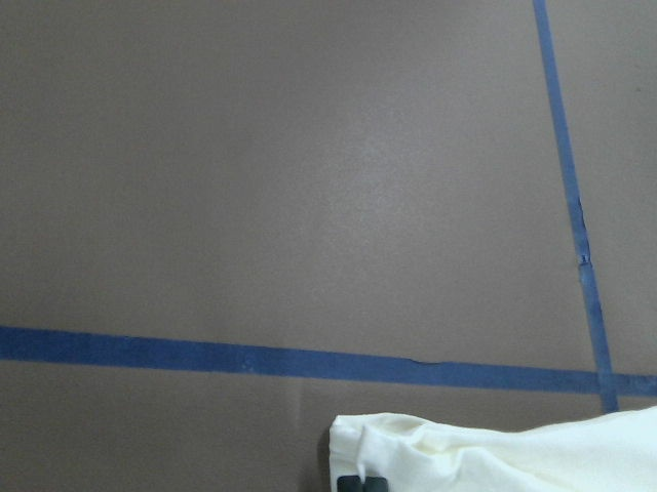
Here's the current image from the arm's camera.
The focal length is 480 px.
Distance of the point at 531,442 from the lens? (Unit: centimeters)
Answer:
Its depth is about 18.9 cm.
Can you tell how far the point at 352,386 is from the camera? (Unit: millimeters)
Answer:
About 180 mm from the camera.
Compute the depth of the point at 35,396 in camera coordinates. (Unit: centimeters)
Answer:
14.5 cm from the camera.
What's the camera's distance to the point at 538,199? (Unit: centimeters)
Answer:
That's 24.4 cm.
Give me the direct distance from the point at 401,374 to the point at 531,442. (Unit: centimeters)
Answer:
My estimate is 5.8 cm.
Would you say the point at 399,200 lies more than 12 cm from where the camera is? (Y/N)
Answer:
Y
